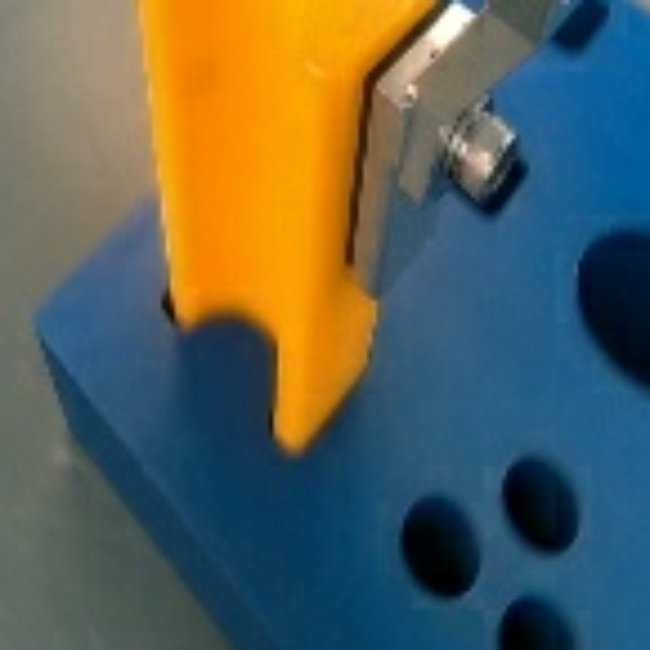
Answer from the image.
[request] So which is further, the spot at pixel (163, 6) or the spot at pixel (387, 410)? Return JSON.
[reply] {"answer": "spot at pixel (387, 410)"}
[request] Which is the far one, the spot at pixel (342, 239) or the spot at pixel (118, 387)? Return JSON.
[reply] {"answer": "spot at pixel (118, 387)"}
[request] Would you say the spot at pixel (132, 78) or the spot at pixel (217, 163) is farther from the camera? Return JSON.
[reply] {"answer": "spot at pixel (132, 78)"}
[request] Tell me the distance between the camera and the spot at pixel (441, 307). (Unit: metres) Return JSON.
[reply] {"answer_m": 0.191}
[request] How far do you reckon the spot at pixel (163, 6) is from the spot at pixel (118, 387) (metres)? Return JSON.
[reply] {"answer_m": 0.078}
